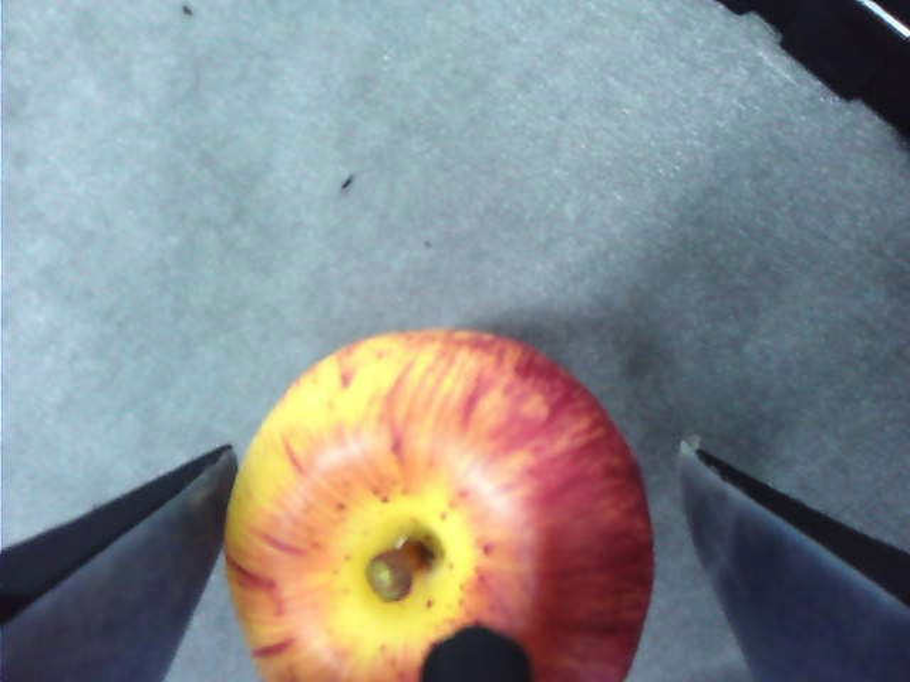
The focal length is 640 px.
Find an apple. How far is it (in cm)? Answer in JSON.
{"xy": [437, 483], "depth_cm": 9.0}
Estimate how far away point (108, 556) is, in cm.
7.9
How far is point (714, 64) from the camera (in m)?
0.159
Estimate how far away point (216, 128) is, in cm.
17.1
